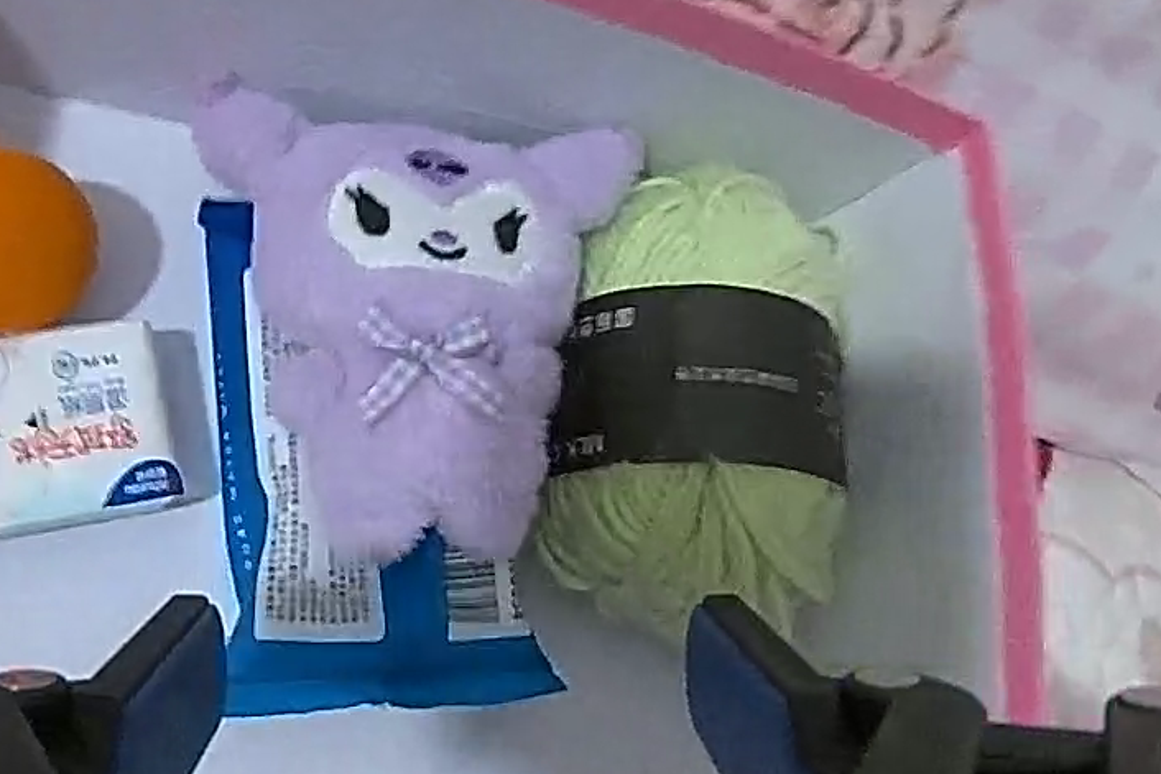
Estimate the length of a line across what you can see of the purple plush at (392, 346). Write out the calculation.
Physical span ≈ 10.0 cm
Edge pixels: (366, 560), (419, 127)
Apparent span = √((419 − 366)² + (560 − 127)²) = 436 px
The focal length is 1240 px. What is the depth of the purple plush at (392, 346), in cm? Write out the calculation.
Depth = focal length × physical span ÷ apparent span = 1240 × 10.0 ÷ 436 = 28.4 cm
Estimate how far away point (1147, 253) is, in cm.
33.7
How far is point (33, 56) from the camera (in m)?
0.282
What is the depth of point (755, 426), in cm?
27.0
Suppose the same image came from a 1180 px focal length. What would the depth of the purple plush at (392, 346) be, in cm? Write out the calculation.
Depth = focal length × physical span ÷ apparent span = 1180 × 10.0 ÷ 436 = 27.1 cm
